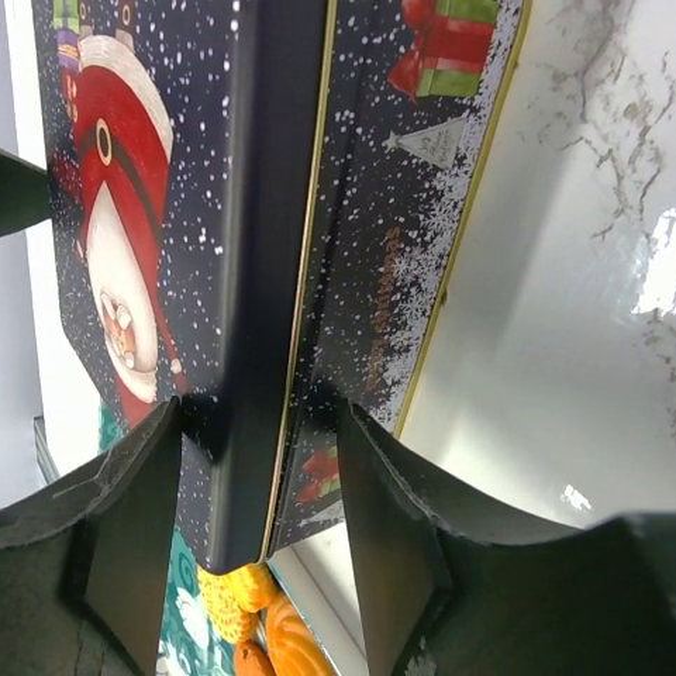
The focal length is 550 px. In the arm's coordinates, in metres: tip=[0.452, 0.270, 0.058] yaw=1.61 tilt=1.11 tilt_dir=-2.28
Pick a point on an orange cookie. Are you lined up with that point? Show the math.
Orange cookie: pixel (295, 654)
Going straight down, the gripper lands at: (259, 416)
Offset right in the picture ≈ -0.032 m, ignoring height (the point only appears right of the landing spot because of the viewpoint)
Offset up in the picture ≈ -0.119 m
Picture right, in the arm's axes = (cos(yaw), sin(yaw)) = (cos(1.61), sin(1.61)) = (-0.039, 0.999)
Picture up, in the arm's axes = (-sin(yaw), cos(yaw)) = (-0.999, -0.039)
Move = offset right × picture right + offset up × picture up = -0.032 × (-0.039, 0.999) + (-0.119) × (-0.999, -0.039) = (0.120, -0.027) m
New position = tip + move = (0.452, 0.270) + (0.120, -0.027) = (0.572, 0.243) m
Length of the move = √(0.120² + (-0.027)²) = 0.123 m
Lined up (within 0.02 m)? 0.123 ≥ 0.02, so no
